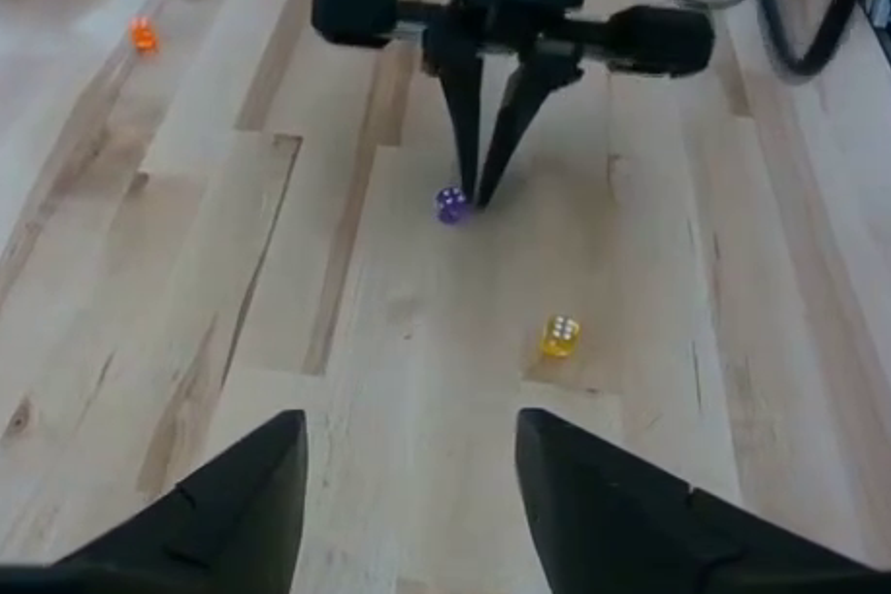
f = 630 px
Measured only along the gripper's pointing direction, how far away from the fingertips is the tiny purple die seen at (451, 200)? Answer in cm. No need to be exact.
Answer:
24 centimetres
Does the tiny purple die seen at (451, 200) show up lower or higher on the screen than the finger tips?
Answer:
Higher
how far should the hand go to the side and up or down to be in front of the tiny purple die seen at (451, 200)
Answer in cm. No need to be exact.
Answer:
4 centimetres right / 0 centimetres up
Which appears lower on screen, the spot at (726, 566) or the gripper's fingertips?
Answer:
The spot at (726, 566)
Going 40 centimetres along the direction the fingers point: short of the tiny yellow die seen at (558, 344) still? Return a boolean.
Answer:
False
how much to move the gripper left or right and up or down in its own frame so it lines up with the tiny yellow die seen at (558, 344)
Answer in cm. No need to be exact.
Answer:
8 centimetres right / 5 centimetres down
